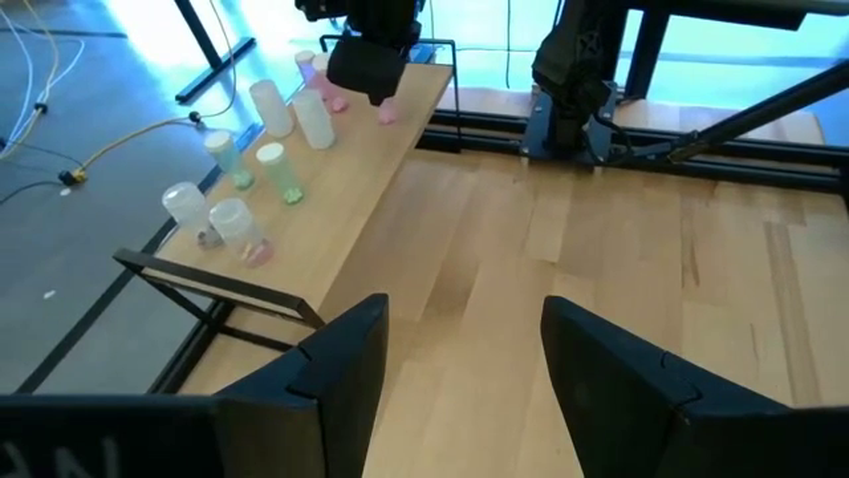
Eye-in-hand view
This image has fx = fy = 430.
Depth estimate for the white cap @ x=272, y=152, please. (Unit: centimeters) Format: JSON -> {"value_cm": 41.0}
How far do you reckon the translucent white bottle @ x=231, y=218 is from the white cap @ x=272, y=152, in centimeters? Format: JSON -> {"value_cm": 8.2}
How wide is the translucent white bottle @ x=231, y=218 where the fingers would close on it, in centimeters? Format: JSON -> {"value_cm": 3.0}
From the image, estimate how long the translucent white bottle @ x=231, y=218 really is. (Unit: centimeters) Format: JSON -> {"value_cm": 6.6}
Estimate depth: the translucent white bottle @ x=231, y=218. (Unit: centimeters) Format: JSON -> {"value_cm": 36.5}
